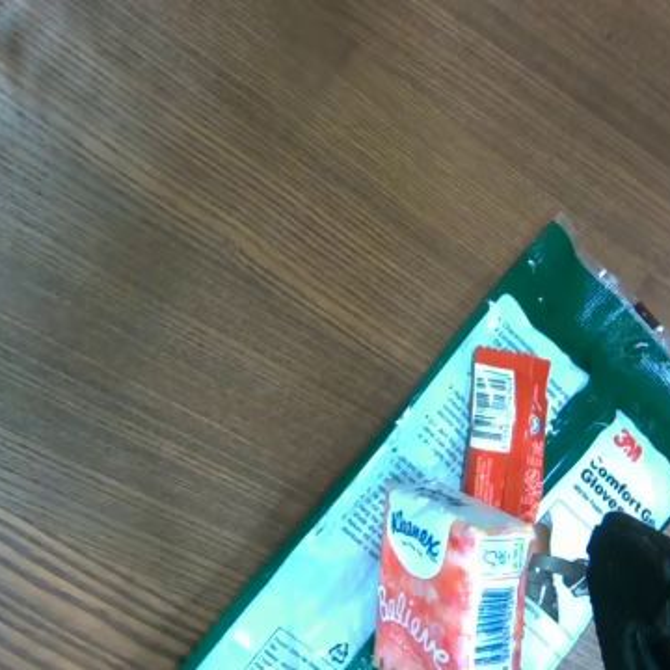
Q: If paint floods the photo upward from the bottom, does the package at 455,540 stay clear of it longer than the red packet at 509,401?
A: no
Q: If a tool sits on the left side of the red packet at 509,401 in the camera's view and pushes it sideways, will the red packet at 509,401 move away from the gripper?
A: yes
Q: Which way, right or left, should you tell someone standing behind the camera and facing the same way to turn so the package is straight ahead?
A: right
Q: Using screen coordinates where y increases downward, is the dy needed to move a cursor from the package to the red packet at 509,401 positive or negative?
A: negative
